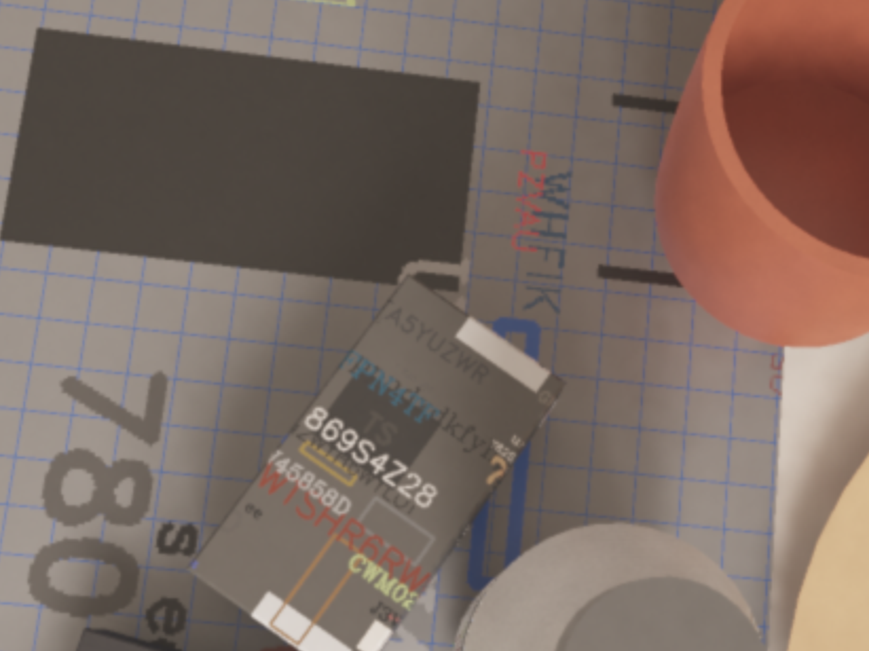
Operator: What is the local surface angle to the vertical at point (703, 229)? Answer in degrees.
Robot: 2°
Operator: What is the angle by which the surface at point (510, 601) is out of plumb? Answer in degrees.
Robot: 25°
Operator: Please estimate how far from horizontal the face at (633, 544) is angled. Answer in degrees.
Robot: 65°
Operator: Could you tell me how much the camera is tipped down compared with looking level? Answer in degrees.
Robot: 75°
